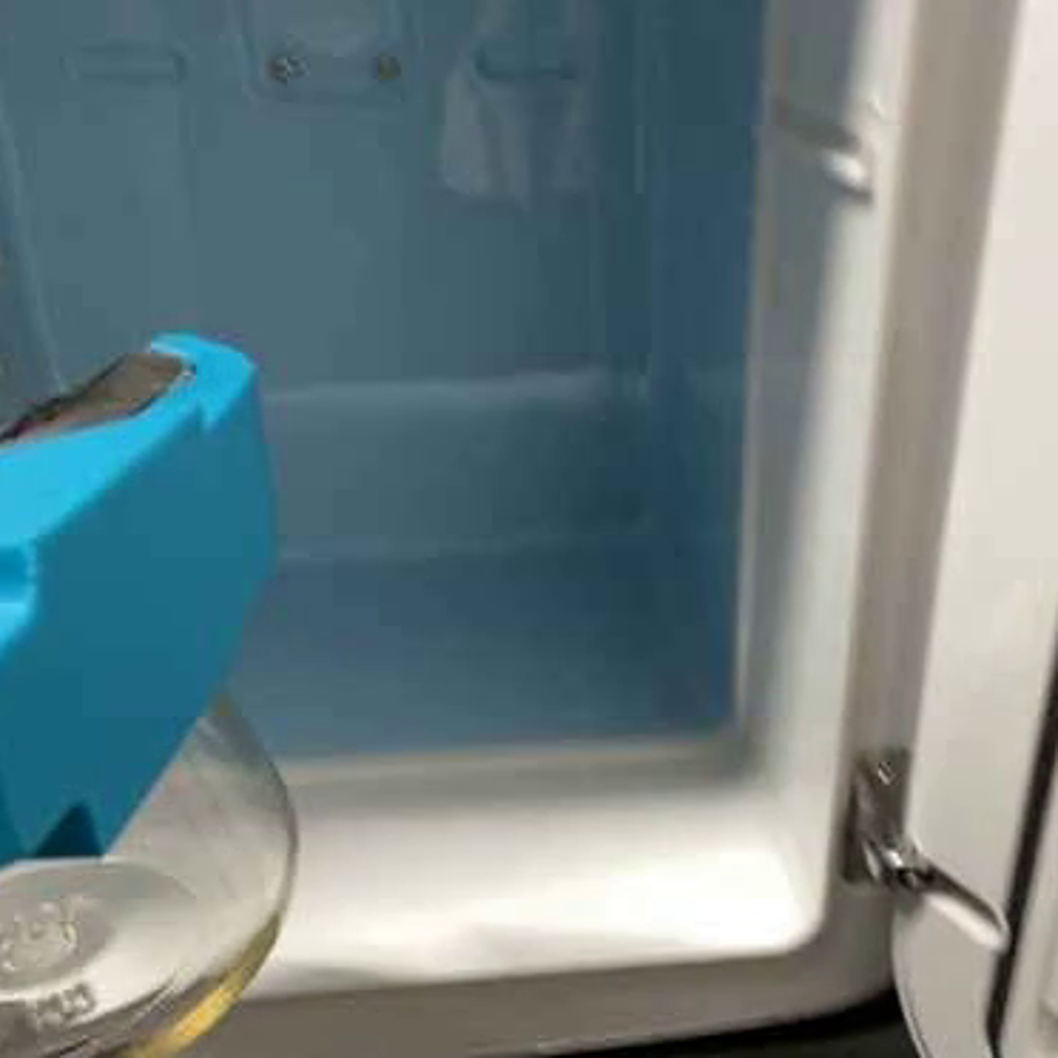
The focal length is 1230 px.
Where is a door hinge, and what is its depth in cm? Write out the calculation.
Position in the image: (880, 851)
Opposite edges: (891, 746), (891, 888)
Size in pixels = 888 - 746 = 142 px
Physical size ≈ 2.9 cm
Distance = focal length · physical size / size in pixels = 1230 · 2.9 / 142 = 25.1 cm
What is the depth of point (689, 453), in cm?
37.6
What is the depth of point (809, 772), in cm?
27.2
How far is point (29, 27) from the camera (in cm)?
34.6
